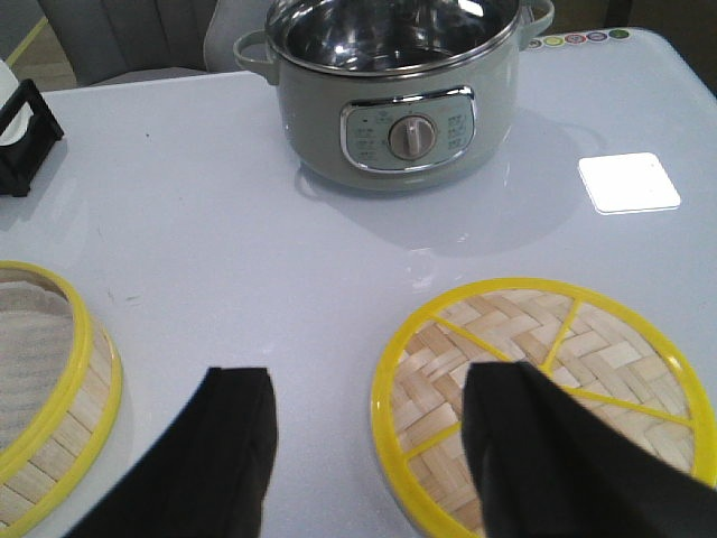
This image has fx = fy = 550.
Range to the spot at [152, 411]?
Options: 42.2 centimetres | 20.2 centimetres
42.2 centimetres
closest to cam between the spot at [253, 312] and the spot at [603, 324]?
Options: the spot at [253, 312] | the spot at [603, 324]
the spot at [603, 324]
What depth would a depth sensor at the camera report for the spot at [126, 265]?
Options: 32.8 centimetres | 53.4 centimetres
53.4 centimetres
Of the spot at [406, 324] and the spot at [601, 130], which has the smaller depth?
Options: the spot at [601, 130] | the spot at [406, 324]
the spot at [406, 324]
